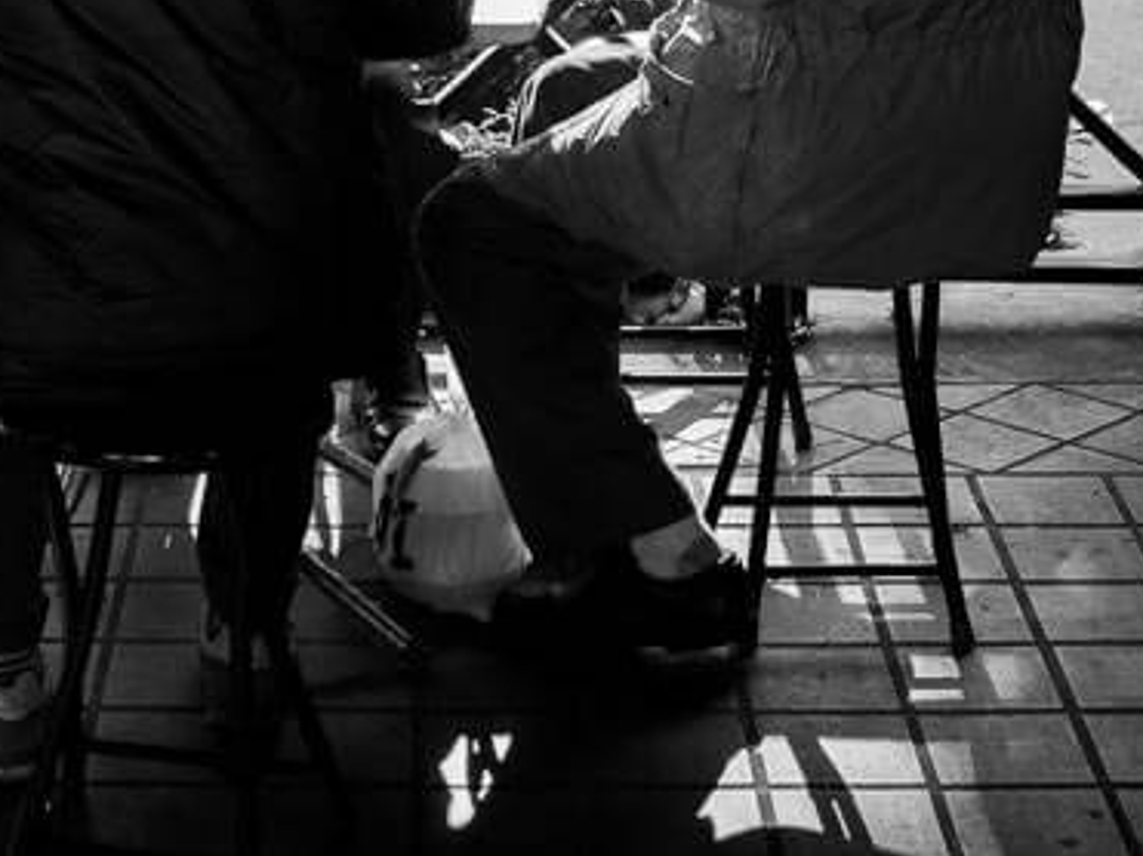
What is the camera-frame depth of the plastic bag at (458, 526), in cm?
439.1
